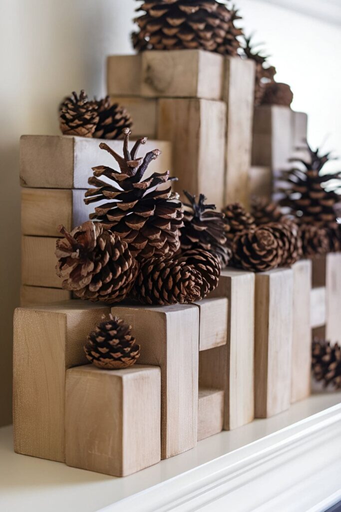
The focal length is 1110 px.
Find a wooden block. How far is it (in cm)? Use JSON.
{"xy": [47, 371], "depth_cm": 91.8}
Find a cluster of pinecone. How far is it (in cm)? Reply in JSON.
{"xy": [93, 117], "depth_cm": 101.9}
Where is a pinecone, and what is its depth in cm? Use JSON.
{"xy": [136, 203], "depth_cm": 96.1}
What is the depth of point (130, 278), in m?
0.925
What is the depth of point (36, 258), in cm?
101.8
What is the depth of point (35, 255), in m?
1.017
